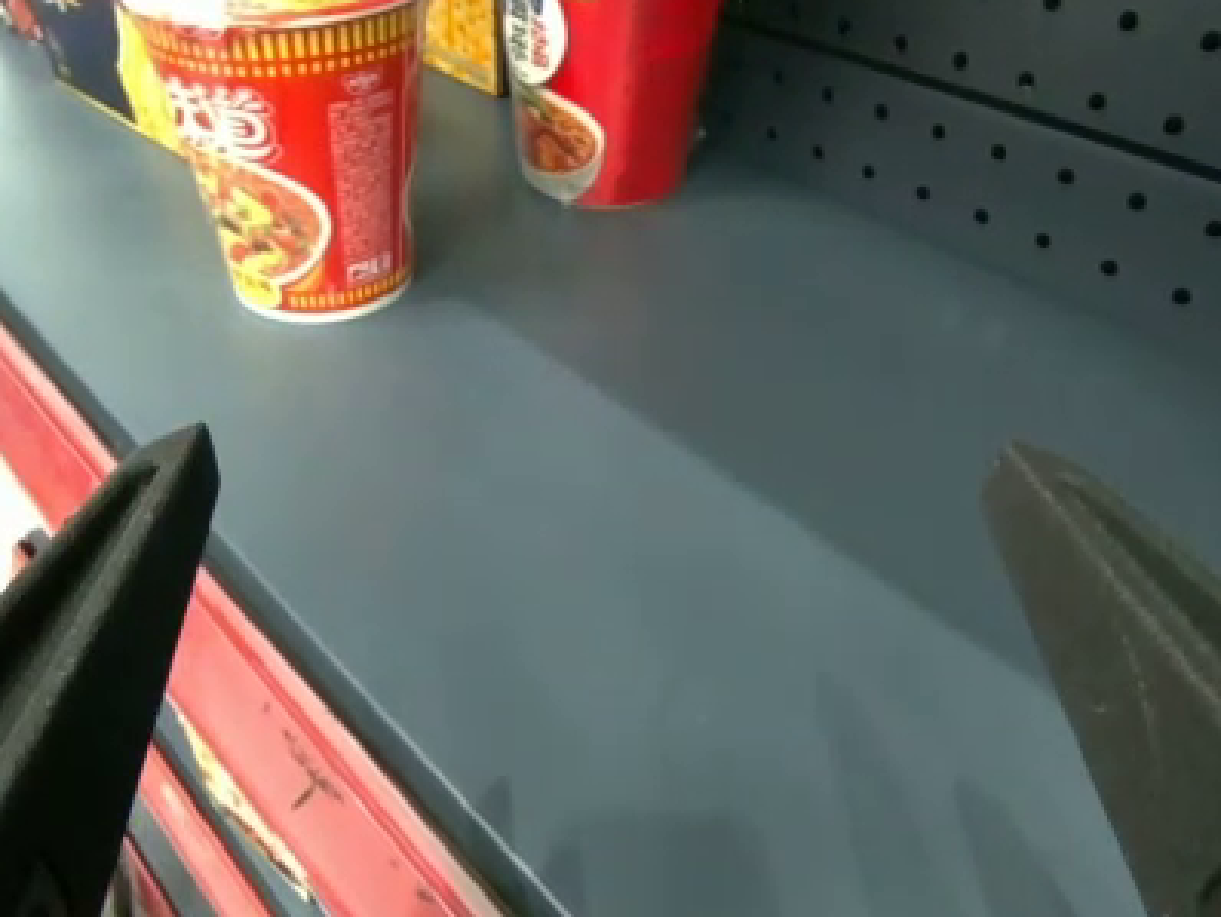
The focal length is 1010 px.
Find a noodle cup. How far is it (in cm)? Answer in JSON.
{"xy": [612, 4], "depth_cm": 36.7}
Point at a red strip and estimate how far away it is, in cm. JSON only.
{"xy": [412, 909], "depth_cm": 23.1}
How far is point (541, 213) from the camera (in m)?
0.42
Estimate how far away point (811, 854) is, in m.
0.22
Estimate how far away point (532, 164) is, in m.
0.43
